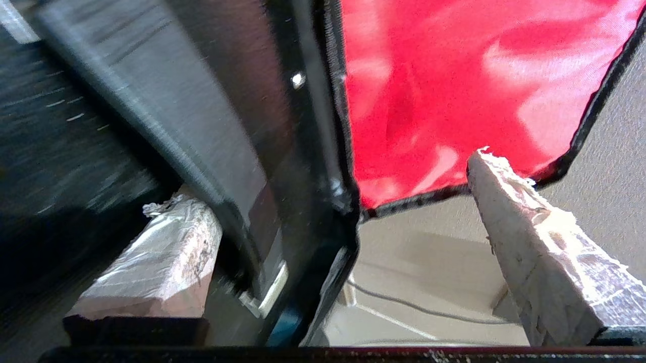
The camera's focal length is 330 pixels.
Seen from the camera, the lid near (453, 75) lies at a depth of 0.206 m.
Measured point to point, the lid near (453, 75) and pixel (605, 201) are 0.205 m apart.
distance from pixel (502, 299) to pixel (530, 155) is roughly 0.311 m
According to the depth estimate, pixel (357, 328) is 0.733 m from the camera.
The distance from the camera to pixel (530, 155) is 0.256 m.
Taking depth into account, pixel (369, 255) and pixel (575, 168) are 0.348 m apart.
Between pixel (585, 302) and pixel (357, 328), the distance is 0.734 m.
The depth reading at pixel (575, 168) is 0.276 m.
